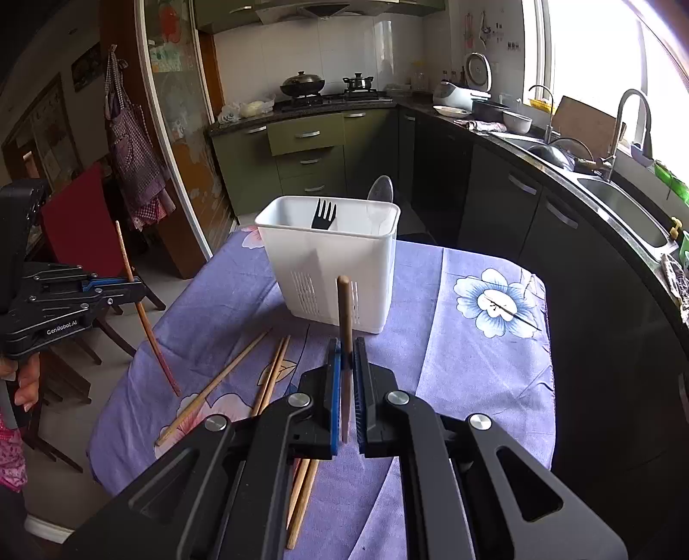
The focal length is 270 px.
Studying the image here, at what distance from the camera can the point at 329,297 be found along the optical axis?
31.1 centimetres

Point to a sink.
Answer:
(624, 210)

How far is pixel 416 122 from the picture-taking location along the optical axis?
4.225 feet

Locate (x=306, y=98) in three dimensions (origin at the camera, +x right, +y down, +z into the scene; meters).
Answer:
(-0.264, -1.361, 1.593)

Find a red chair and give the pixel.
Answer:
[81, 224]

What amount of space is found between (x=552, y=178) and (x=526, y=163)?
0.116m

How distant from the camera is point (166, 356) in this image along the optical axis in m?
0.334

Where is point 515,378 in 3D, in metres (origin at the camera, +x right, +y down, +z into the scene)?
(0.217, 0.118, 0.266)

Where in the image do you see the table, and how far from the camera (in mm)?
(452, 367), 295 mm

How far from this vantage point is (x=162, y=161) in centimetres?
97.5

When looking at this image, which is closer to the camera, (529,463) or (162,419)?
(529,463)

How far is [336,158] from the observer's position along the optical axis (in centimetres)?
169.3

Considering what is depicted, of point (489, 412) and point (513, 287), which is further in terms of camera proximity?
point (513, 287)

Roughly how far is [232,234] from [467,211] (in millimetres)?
978

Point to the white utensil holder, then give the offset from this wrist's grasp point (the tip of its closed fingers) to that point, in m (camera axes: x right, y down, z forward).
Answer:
(327, 262), offset (-0.016, -0.058, 0.140)

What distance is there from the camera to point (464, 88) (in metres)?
1.057

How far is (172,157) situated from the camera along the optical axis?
3.180 feet

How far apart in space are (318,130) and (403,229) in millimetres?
853

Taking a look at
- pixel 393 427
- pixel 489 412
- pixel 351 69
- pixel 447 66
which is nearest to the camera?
pixel 393 427

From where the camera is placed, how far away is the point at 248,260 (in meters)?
0.476

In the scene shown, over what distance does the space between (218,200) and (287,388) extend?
1.710m

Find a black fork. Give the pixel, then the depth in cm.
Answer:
(324, 213), 29.7 cm

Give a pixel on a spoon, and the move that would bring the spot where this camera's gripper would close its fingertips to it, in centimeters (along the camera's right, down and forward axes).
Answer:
[381, 190], offset (4.0, -13.4, 13.3)
